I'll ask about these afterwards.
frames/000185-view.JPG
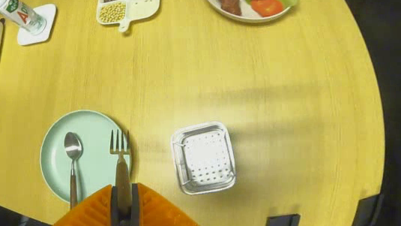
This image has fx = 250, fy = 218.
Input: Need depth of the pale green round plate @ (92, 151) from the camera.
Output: 43.3 cm
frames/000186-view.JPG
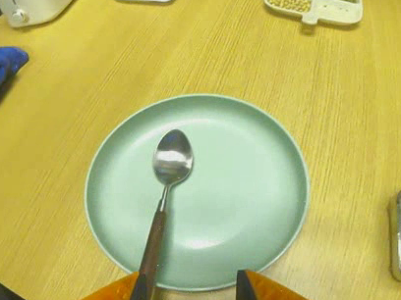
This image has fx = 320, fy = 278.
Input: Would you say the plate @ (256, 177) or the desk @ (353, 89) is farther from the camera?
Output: the desk
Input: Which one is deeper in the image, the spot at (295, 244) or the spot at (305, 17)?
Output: the spot at (305, 17)
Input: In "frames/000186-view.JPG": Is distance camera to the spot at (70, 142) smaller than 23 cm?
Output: no
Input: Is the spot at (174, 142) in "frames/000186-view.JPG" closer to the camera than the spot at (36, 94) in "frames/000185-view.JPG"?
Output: yes
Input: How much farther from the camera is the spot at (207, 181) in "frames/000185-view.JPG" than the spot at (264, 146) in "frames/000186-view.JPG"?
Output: 6.8 cm
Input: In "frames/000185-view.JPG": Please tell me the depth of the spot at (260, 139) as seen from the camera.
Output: 40.4 cm
